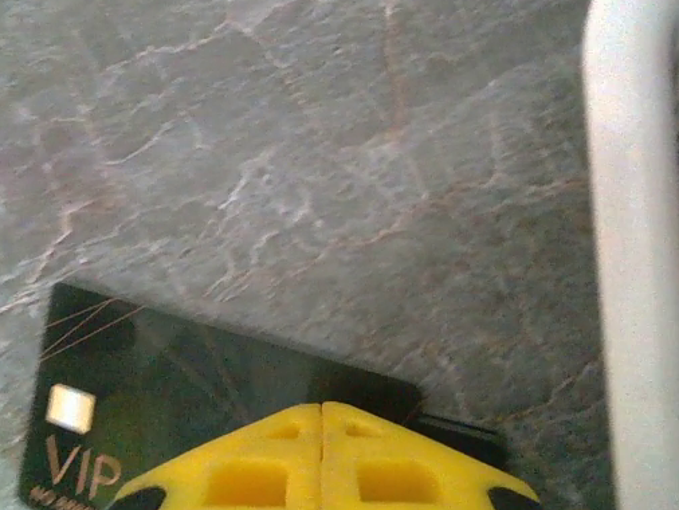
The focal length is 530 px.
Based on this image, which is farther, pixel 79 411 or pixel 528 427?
pixel 79 411

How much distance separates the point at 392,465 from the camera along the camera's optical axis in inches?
2.88

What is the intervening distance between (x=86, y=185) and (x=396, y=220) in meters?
0.07

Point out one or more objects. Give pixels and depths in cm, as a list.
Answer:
- top card (200, 379): 11.1 cm

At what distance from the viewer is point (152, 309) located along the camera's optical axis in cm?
11.3

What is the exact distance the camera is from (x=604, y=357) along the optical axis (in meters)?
0.09

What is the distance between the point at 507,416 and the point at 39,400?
103 mm

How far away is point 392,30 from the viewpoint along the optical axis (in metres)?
0.10

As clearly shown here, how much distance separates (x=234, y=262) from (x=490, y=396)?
0.06 m

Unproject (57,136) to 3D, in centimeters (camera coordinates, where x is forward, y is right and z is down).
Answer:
(11.9, -6.6, -2.8)

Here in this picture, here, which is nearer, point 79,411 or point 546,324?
point 546,324

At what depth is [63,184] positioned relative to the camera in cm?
11.9

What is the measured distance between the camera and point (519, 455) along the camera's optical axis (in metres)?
0.10

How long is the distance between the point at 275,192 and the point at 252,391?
41 millimetres

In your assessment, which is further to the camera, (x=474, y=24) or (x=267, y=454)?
(x=474, y=24)

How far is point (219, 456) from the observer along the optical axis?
7.3cm

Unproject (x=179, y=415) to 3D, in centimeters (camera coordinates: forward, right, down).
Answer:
(11.2, -3.4, 3.4)

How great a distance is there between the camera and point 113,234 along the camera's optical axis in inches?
4.56
